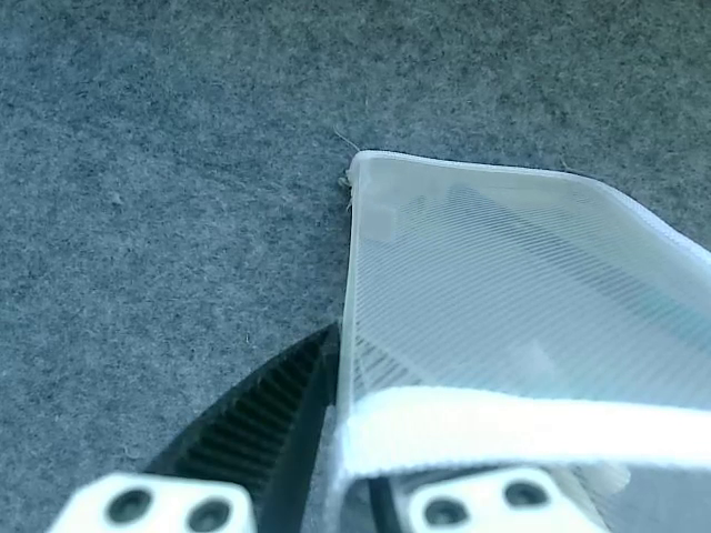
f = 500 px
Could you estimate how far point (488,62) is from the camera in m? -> Around 0.278 meters.
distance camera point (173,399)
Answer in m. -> Around 0.263 meters.
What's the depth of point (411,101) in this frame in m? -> Around 0.276 meters.
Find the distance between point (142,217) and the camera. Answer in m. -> Around 0.270 meters.
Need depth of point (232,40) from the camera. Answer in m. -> Around 0.278 meters.
